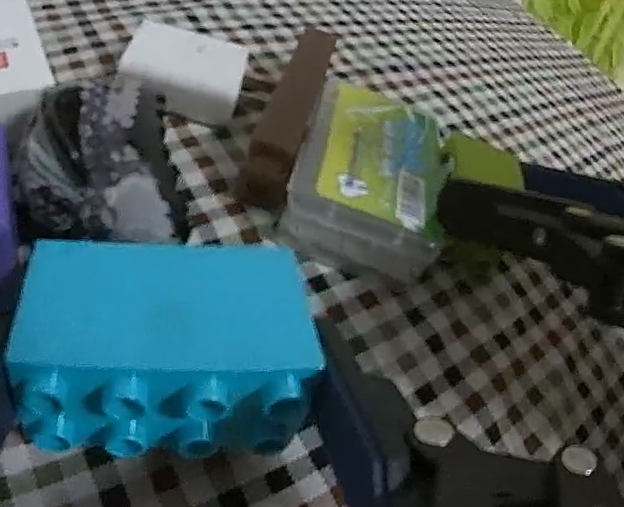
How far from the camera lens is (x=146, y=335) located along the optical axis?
9.9 centimetres

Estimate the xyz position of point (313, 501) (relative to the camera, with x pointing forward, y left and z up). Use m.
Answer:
(0.121, -0.004, -0.060)

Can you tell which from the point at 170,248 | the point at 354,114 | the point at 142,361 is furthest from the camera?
the point at 354,114

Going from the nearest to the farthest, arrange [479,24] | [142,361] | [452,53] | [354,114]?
[142,361] < [354,114] < [452,53] < [479,24]

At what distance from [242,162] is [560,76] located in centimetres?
29.3

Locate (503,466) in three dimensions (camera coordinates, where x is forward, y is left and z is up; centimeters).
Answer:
(8.2, -3.5, -3.6)

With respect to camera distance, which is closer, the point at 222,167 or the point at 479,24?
the point at 222,167

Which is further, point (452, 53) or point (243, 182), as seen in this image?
point (452, 53)

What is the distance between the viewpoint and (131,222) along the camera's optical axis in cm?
12.4

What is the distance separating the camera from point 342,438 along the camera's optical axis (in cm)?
9.6

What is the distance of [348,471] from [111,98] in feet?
0.394

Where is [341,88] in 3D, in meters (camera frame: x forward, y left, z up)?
(0.198, -0.013, 0.062)

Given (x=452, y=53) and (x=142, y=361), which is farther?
(x=452, y=53)

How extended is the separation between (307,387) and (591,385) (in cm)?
13.3

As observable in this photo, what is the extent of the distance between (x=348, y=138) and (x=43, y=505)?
14.4cm

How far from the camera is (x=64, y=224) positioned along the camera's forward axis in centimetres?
12.5

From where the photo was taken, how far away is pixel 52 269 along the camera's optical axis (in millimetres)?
101

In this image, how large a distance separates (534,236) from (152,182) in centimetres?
10.9

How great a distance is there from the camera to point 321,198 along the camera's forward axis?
0.158 metres

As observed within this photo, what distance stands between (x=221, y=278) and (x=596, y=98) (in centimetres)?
36.6

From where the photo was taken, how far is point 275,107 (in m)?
0.176

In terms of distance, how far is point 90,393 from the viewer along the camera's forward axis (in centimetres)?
9.4

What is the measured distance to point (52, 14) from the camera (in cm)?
20.7
